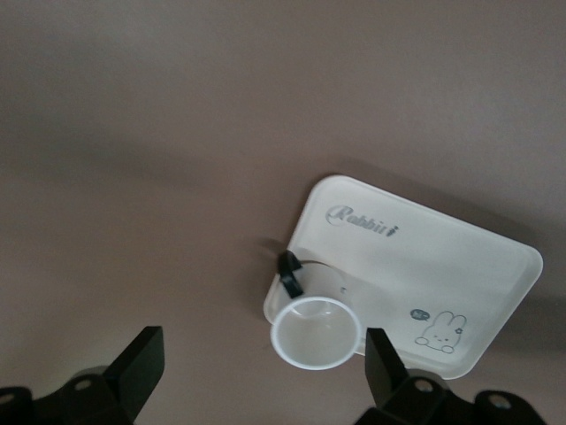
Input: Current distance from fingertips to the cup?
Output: 0.283m.
